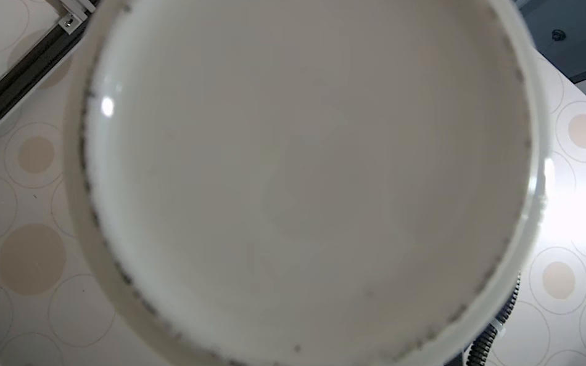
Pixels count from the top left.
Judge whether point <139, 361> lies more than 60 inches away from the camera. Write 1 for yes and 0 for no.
0
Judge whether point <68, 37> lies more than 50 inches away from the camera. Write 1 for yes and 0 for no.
0
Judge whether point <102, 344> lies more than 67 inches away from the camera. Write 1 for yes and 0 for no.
0
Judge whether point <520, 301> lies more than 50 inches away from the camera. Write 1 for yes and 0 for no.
0
